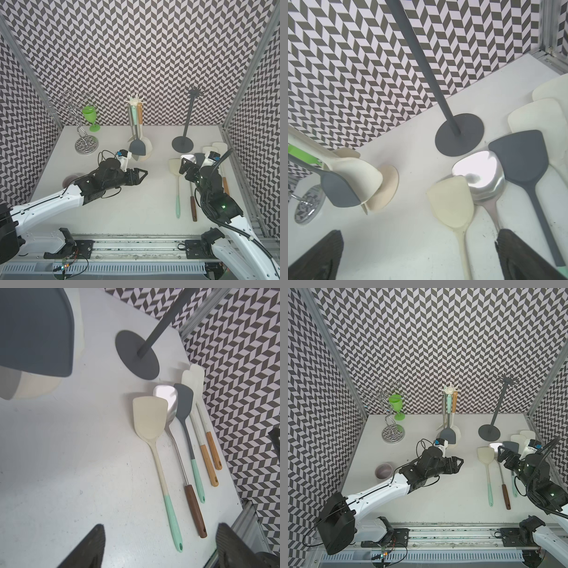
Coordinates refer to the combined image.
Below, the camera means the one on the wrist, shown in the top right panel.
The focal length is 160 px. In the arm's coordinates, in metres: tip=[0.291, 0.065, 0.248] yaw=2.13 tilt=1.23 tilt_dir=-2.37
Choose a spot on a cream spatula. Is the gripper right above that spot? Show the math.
Cream spatula: pixel (357, 176)
Where the gripper would land: (482, 269)
Error right in the picture ≈ -0.228 m
Error up in the picture ≈ 0.173 m
Picture right, in the arm's axes = (cos(yaw), sin(yaw)) = (cos(2.13), sin(2.13)) = (-0.531, 0.848)
Picture up, in the arm's axes = (-sin(yaw), cos(yaw)) = (-0.848, -0.531)
Move = error right × picture right + error up × picture up = -0.228 × (-0.531, 0.848) + 0.173 × (-0.848, -0.531) = (-0.026, -0.285) m
Goal = tip + move = (0.291, 0.065) + (-0.026, -0.285) = (0.265, -0.220) m
Length of the move = √((-0.026)² + (-0.285)²) = 0.286 m
Lined up (within 0.02 m)? 0.286 ≥ 0.02, so no
